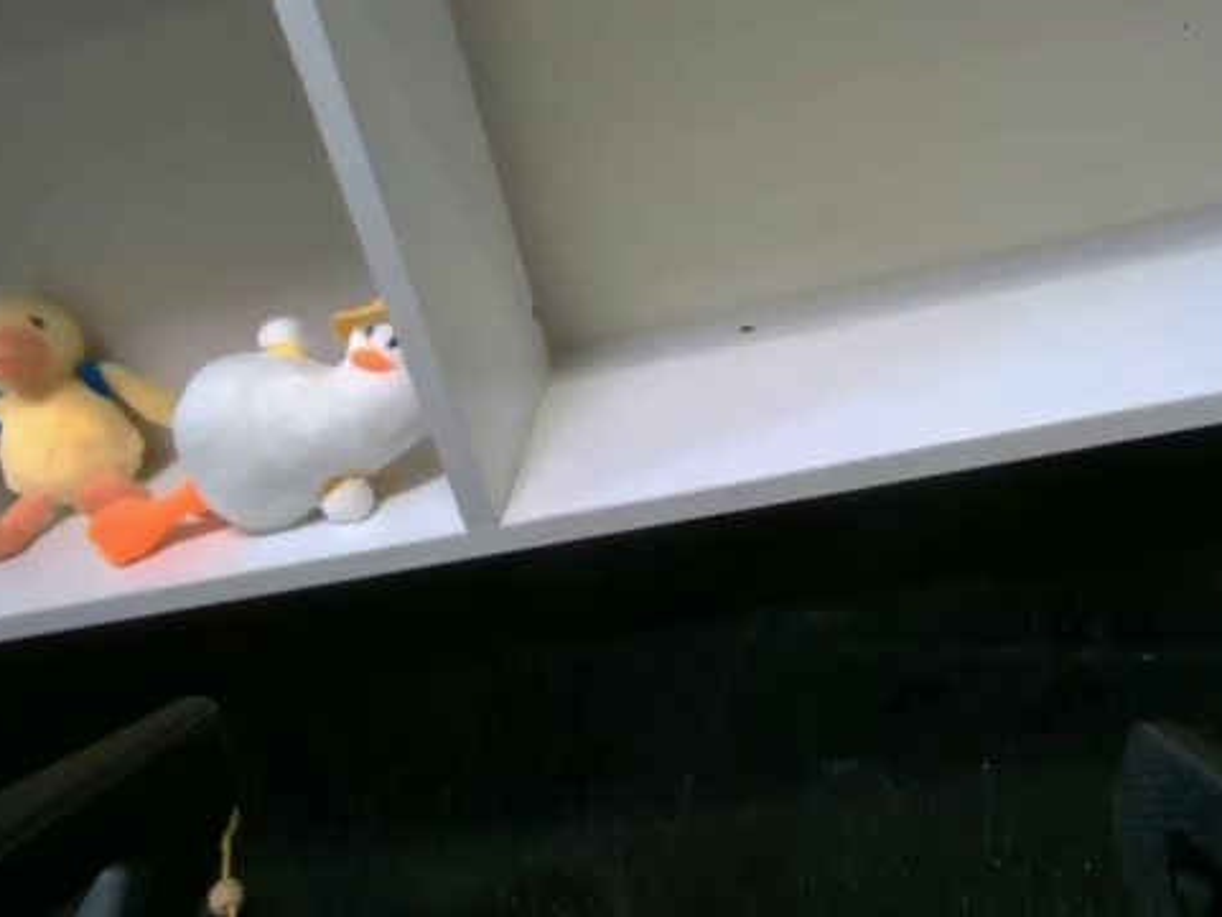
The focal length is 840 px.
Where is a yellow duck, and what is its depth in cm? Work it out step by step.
Position in the image: (54, 421)
Edges: (34, 539), (78, 327)
Size in the image = √((78 - 34)² + (539 - 327)²) = 217 px
Actual size ≈ 11.2 cm
Distance = focal length × actual size / size in the image = 840 × 11.2 / 217 = 43.4 cm
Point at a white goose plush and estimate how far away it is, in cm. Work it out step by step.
Position in the image: (291, 429)
Edges: (233, 356), (265, 529)
Size in the image = √((265 - 233)² + (529 - 356)²) = 176 px
Actual size ≈ 7.4 cm
Distance = focal length × actual size / size in the image = 840 × 7.4 / 176 = 35.3 cm
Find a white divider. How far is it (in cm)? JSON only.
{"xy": [375, 47], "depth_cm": 28.0}
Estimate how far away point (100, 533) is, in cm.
36.8
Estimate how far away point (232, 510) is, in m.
0.351
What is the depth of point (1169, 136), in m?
0.451
